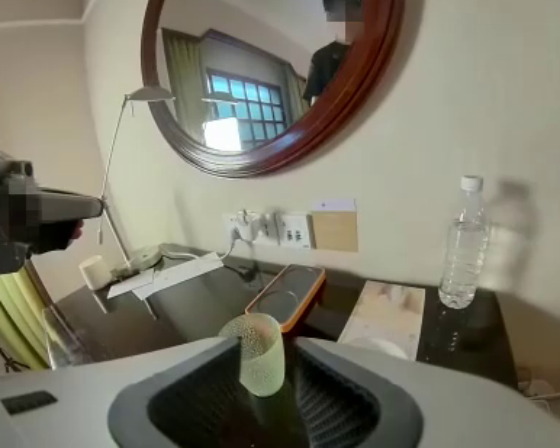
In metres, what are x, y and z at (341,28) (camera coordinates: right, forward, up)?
(0.112, 0.307, 0.347)

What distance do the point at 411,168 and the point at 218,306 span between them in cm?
46.7

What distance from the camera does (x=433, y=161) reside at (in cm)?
32.3

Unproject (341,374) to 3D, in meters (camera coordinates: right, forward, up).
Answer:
(0.024, 0.073, -0.058)

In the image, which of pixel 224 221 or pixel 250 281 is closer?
pixel 250 281

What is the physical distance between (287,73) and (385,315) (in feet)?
1.583

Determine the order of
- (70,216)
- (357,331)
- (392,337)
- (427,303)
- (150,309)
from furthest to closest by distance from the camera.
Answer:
(150,309) > (427,303) > (357,331) > (392,337) > (70,216)

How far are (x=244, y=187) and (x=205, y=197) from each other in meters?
0.176

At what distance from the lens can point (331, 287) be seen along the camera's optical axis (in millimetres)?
451

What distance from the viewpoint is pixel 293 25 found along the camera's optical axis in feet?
1.131

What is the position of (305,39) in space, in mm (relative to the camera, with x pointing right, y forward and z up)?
(51, 346, 351)

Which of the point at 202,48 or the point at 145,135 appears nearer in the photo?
the point at 202,48

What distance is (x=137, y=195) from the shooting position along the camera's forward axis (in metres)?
0.954

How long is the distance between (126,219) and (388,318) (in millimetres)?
1369

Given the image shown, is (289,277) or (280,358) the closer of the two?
(280,358)

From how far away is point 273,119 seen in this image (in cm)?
44.5

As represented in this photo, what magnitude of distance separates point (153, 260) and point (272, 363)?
64.8 centimetres

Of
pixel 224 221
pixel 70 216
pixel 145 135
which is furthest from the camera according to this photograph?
pixel 145 135

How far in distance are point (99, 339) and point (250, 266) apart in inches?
16.53

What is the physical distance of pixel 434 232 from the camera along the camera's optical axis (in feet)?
1.178

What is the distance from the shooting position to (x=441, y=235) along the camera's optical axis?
353 millimetres

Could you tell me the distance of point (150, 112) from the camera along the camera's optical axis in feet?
2.258

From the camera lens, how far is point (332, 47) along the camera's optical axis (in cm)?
32.9
